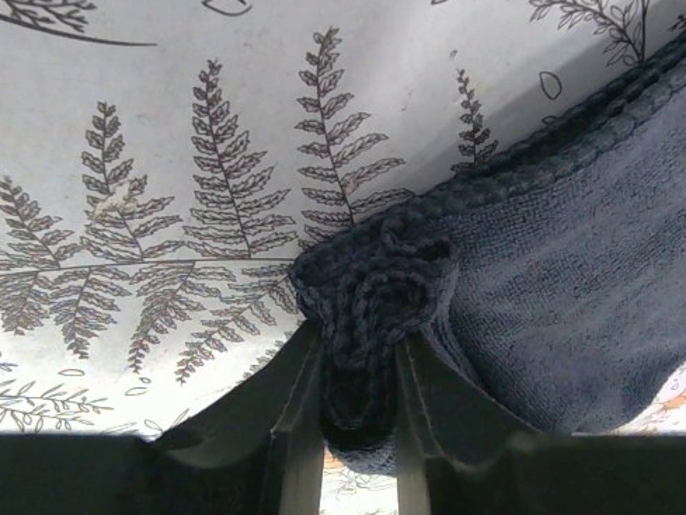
Tell me the distance between the camera and the surface at (100, 49). A rough figure will do. Use a full sentence. Answer: The range from the camera to the surface at (100, 49) is 3in.
Tell me how far into the scene the surface at (626, 118) sits, measured from the camera. A rough figure will do. Use a full sentence. Answer: The depth of the surface at (626, 118) is 5in.
I want to know how far the surface at (486, 357) is from the camera. A rough figure will do. Use a full sentence. Answer: The distance between the lens and the surface at (486, 357) is 6in.
Let me check the distance from the surface at (100, 49) to the surface at (678, 414). A rough figure will do. Use a full sentence. Answer: The distance from the surface at (100, 49) to the surface at (678, 414) is 13in.
How far off is the surface at (418, 368) from whoever took this picture? A rough figure will do. Use a full sentence. Answer: The surface at (418, 368) is at a depth of 4in.
If you measured straight from the surface at (626, 118) to the surface at (421, 427) with a ruler, what would you get? A rough figure will do. Use a full sentence. Answer: distance from the surface at (626, 118) to the surface at (421, 427) is roughly 3in
Compute the norm of the vector from the surface at (418, 368) to the surface at (41, 282). A rough figure will do. Use a full sentence. Answer: As the crow flies, the surface at (418, 368) to the surface at (41, 282) is 3in.
Guess how far the surface at (678, 414) is from the lens. A rough figure will do. Use a full sentence. Answer: From the lens, the surface at (678, 414) is about 12in away.
